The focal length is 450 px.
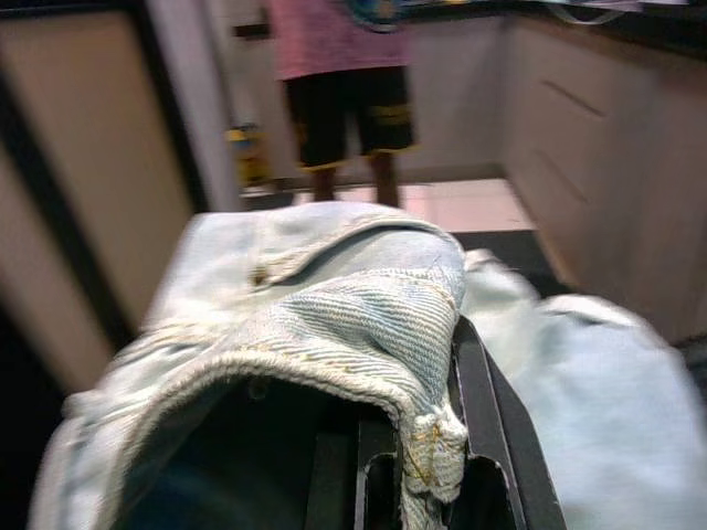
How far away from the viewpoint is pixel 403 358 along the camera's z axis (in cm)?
7.0

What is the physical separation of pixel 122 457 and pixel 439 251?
7.0 centimetres

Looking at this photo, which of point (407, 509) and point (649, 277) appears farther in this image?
point (649, 277)

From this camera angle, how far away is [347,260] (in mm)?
119

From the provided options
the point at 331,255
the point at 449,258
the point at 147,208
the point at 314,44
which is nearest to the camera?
the point at 449,258

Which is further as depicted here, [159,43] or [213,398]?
[159,43]

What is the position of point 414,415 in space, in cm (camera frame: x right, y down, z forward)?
(0.8, 2.2, 6.5)

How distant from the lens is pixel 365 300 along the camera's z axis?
2.88 inches

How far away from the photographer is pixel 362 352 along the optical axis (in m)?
0.07

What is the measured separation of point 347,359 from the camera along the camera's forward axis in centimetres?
6.8

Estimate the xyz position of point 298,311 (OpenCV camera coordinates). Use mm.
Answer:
(-10, 8, 73)

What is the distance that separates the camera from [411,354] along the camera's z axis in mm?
70

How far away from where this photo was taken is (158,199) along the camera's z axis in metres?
0.88

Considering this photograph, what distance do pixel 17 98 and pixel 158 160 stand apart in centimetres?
28.5

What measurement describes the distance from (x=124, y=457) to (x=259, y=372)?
0.083ft

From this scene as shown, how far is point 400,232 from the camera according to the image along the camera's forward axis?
0.392 ft

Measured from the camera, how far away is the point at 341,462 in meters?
0.06

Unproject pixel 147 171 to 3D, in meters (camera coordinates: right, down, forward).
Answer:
(-0.405, -0.181, 0.852)

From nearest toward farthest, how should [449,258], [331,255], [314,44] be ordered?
1. [449,258]
2. [331,255]
3. [314,44]

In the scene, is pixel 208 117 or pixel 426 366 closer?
pixel 426 366

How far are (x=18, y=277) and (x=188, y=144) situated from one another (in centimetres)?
45.0
